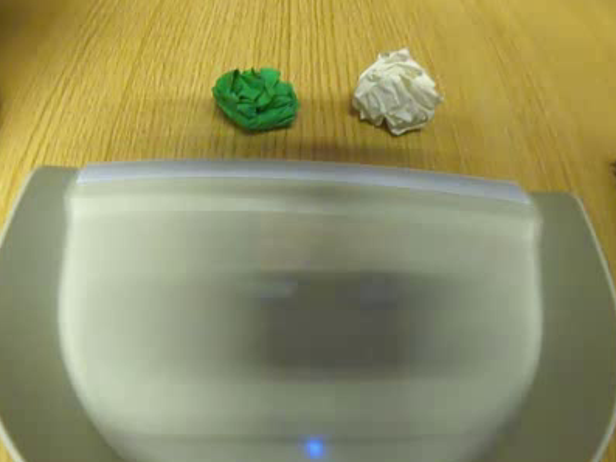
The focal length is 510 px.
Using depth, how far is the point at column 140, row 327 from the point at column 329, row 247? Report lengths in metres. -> around 0.063 metres
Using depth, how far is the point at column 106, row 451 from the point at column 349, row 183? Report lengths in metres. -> around 0.115 metres
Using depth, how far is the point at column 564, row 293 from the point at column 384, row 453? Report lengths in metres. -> around 0.080 metres
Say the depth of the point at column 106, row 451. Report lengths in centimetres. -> around 11.4 centimetres
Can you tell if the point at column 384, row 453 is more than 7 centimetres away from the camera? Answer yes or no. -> yes
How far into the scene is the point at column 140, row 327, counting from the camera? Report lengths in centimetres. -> around 13.8 centimetres
